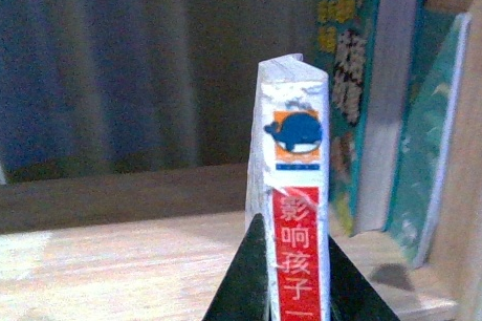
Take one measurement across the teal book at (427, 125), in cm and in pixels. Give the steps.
Actual size ≈ 22.1 cm
Endpoints: (407, 258), (445, 13)
Size in the image = √((445 − 407)² + (258 − 13)²) = 248 px
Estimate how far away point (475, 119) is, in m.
0.299
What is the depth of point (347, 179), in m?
0.425
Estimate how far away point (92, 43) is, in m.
0.602
